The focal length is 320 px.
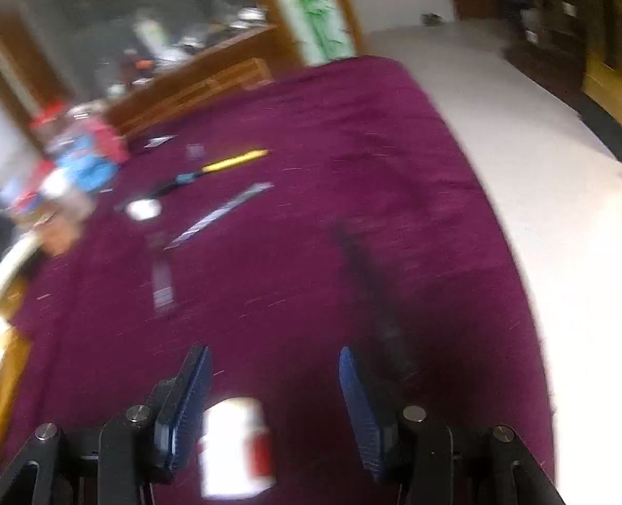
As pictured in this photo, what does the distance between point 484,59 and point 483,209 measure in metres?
2.833

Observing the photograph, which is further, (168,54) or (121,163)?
(168,54)

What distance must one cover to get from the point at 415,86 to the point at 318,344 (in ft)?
1.395

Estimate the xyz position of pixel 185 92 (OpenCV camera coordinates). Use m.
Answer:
(-0.477, -0.649, 1.092)

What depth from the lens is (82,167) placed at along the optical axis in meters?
0.500

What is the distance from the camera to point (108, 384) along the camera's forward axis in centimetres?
24.5

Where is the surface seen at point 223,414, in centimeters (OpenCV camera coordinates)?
(-5.2, 10.0, 17.4)

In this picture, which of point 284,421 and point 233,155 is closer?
point 284,421

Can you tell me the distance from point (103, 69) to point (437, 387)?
1.757 m

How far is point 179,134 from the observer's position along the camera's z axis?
0.615 metres

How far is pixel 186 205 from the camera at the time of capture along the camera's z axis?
0.404 metres

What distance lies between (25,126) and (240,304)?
1.892 meters

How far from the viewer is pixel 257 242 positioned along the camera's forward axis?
0.311 m

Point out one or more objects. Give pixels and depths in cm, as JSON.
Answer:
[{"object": "bottle", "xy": [236, 445], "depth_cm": 15.4}]

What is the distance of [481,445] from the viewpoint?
0.219 feet

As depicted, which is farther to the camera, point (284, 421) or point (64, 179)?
point (64, 179)

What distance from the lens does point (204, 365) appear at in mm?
101

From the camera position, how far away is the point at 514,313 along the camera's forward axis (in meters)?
0.185
